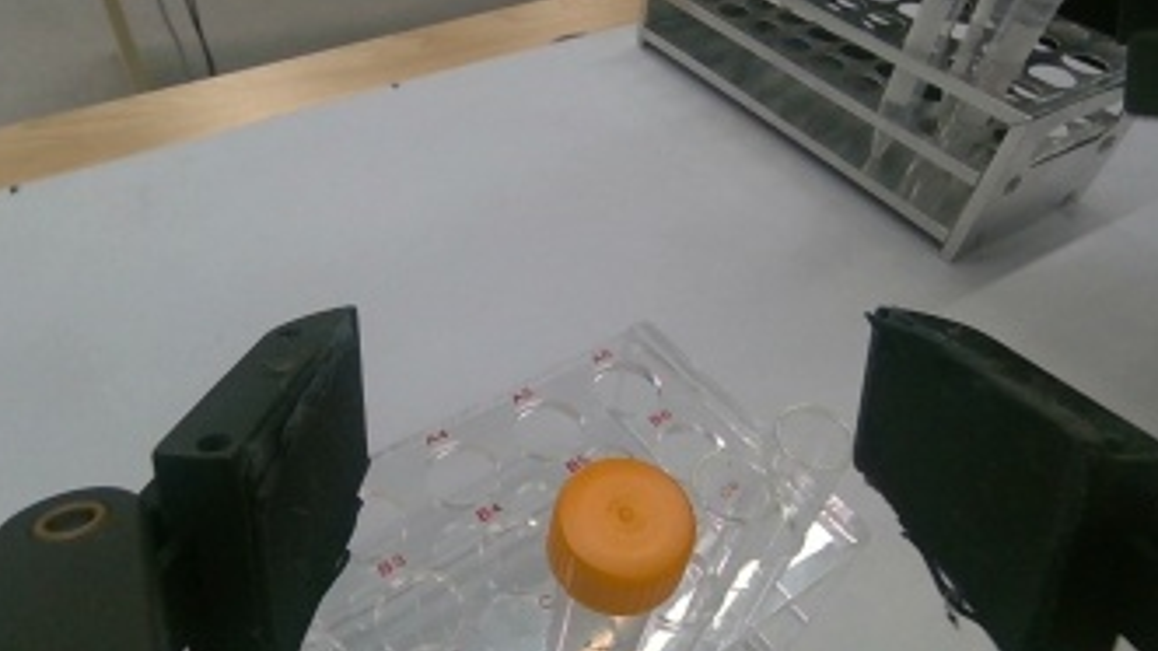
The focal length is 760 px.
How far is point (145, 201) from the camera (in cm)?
35.3
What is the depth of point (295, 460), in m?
0.08
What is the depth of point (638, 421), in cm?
18.6
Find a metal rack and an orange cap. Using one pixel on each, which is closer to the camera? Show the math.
Metal rack: pixel (778, 1), depth ≈ 37.6 cm
Orange cap: pixel (620, 544), depth ≈ 10.5 cm
Depths: 10.5 < 37.6
Closer to the camera: orange cap
